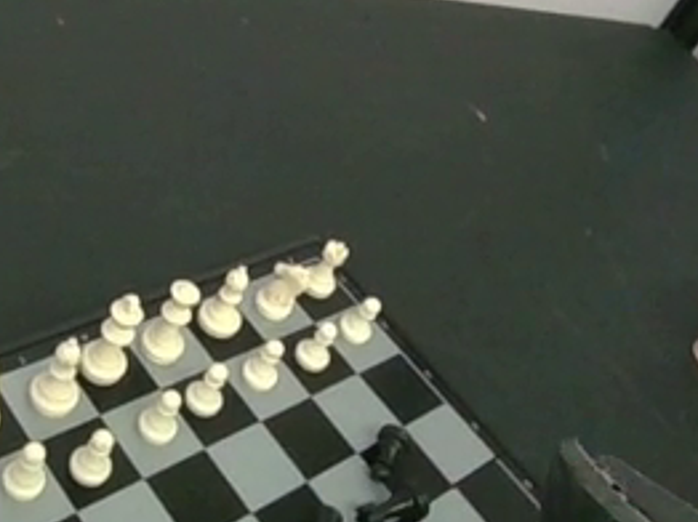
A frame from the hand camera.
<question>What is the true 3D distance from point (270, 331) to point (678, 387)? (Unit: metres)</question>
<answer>About 0.254 m</answer>
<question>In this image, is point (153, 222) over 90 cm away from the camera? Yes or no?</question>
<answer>No</answer>
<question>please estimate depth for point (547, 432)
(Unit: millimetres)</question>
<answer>About 547 mm</answer>
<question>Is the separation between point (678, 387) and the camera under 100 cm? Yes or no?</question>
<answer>Yes</answer>
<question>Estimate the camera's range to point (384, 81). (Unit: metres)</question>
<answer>About 0.718 m</answer>
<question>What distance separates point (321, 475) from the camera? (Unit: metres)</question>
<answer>About 0.444 m</answer>
